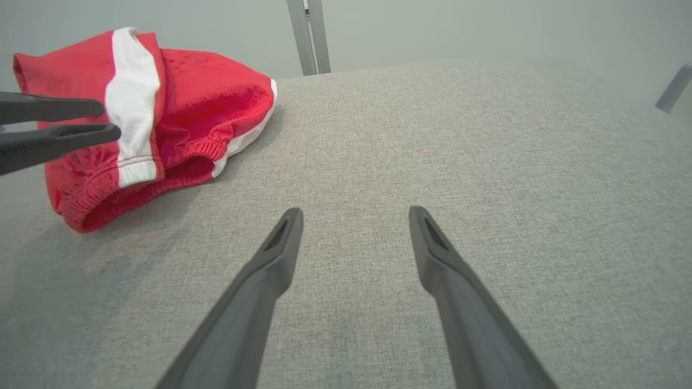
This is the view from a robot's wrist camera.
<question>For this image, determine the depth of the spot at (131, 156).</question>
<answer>184 mm</answer>
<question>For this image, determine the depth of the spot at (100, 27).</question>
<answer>611 mm</answer>
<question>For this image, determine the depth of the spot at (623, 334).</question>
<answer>139 mm</answer>
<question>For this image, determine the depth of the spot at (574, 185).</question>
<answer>207 mm</answer>
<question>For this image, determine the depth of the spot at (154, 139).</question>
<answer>196 mm</answer>
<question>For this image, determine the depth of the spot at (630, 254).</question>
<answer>167 mm</answer>
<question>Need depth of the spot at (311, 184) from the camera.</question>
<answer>227 mm</answer>
